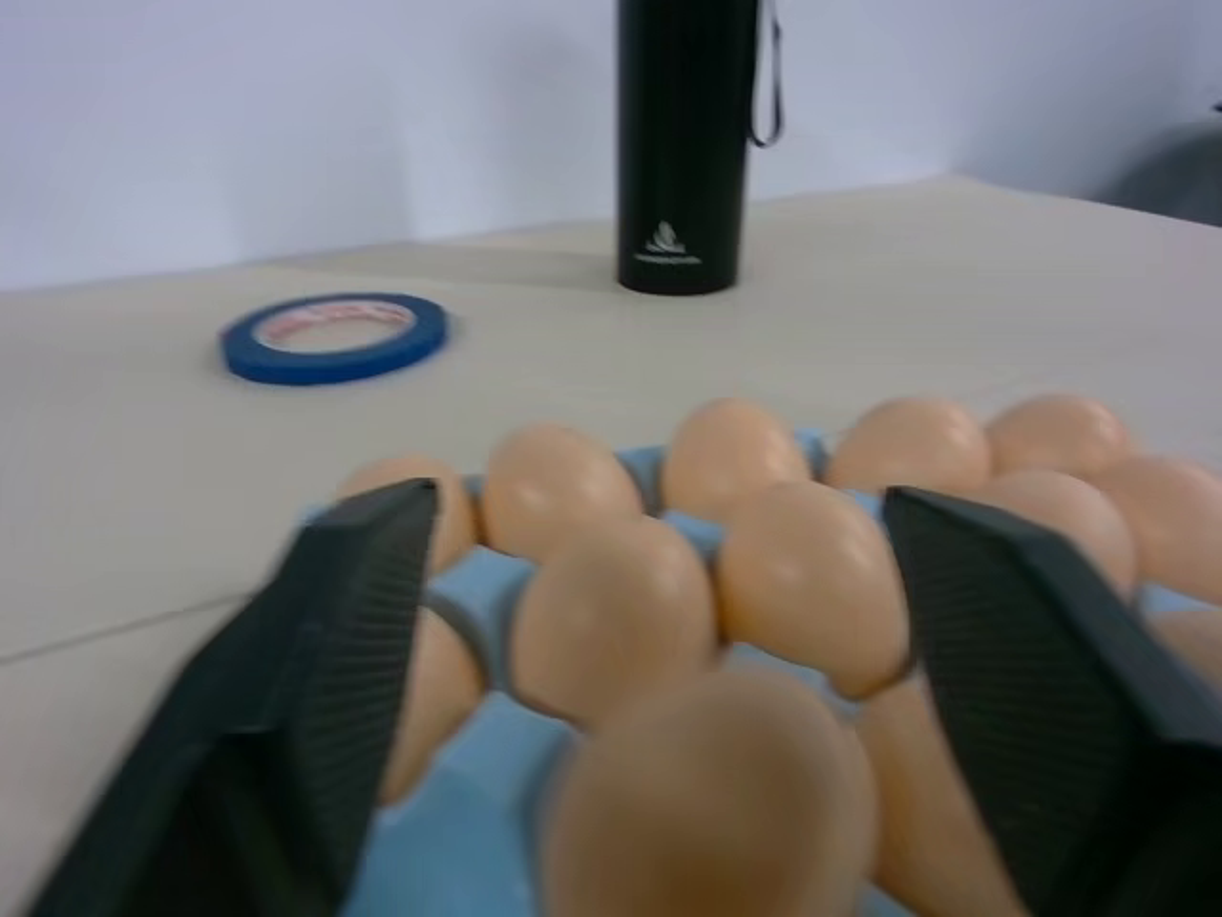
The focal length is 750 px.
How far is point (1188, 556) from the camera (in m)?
0.154
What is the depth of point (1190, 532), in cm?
15.7
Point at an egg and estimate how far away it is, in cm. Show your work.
Position in the image: (732, 449)
Endpoints: (661, 489), (786, 426)
Apparent size = sqrt((786 - 661)**2 + (489 - 426)**2) = 140 px
Physical size ~ 3.6 cm
Depth = focal length * physical size / apparent size = 750 * 3.6 / 140 = 19.3 cm
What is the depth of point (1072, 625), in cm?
6.5
